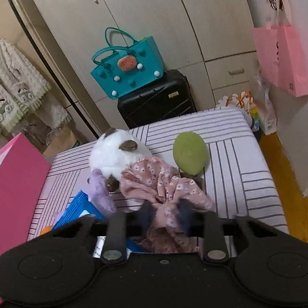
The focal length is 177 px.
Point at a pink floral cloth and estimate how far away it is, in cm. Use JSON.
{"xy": [156, 179], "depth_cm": 16.2}
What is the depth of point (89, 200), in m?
0.16
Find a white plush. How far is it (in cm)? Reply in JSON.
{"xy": [114, 154], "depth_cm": 17.9}
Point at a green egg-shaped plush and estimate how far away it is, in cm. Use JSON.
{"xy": [188, 153], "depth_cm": 18.6}
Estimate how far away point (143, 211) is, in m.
0.10
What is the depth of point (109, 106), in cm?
102.8
